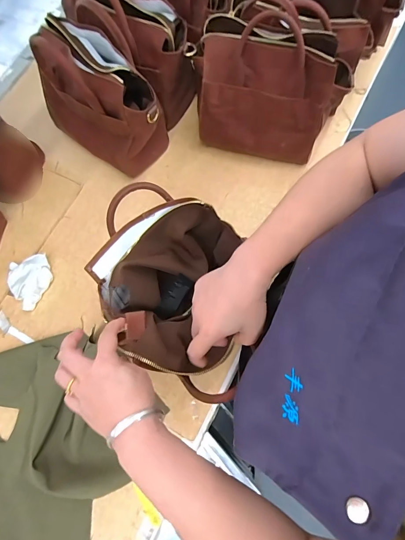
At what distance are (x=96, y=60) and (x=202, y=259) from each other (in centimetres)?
41.8

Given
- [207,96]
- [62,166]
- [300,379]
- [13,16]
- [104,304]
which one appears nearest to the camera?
[300,379]

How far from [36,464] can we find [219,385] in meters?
0.298

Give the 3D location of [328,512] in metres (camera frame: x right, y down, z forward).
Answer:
(0.071, 0.137, 0.173)

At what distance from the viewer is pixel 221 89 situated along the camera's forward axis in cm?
55.5

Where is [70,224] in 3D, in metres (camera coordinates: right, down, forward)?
(-0.270, -0.093, 0.629)

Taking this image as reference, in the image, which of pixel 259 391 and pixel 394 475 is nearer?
pixel 394 475

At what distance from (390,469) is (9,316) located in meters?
0.624

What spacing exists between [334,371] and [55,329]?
0.515m

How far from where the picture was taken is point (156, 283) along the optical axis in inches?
17.12

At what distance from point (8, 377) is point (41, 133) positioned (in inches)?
20.74

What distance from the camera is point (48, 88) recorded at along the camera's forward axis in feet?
1.959

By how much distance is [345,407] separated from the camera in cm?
18.6

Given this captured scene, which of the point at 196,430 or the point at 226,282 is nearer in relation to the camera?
the point at 226,282

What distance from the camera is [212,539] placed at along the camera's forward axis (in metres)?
0.249

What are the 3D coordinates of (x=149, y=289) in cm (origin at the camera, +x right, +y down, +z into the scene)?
(-7.5, 2.7, 42.8)

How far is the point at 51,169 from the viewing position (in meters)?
0.675

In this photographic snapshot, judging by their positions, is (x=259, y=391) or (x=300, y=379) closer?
(x=300, y=379)

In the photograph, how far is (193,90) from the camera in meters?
0.686

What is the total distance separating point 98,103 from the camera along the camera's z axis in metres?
0.528

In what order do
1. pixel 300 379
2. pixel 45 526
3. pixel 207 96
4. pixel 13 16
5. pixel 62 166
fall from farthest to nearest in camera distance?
pixel 13 16 > pixel 62 166 > pixel 207 96 > pixel 45 526 > pixel 300 379

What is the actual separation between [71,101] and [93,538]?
737 mm

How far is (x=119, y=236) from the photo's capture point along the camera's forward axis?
447 mm
